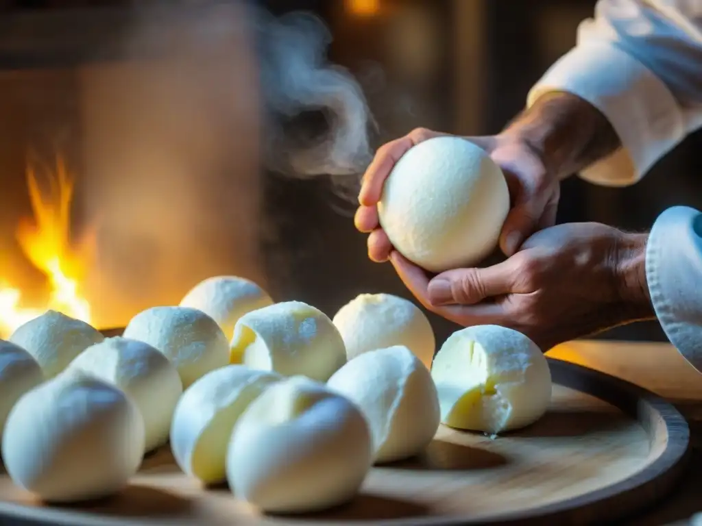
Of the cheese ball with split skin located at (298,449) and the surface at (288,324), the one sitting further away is the surface at (288,324).
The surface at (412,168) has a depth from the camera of one hundred seven centimetres.
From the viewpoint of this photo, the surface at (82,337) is ninety-five centimetres away.
